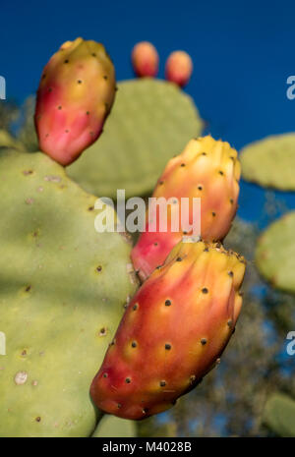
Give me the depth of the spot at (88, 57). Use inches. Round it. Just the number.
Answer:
19
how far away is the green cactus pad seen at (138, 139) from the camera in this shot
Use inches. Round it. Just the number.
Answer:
41
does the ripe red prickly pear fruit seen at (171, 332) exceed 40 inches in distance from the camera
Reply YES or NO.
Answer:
NO
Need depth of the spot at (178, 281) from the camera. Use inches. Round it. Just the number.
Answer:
15
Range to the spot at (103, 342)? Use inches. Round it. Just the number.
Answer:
17
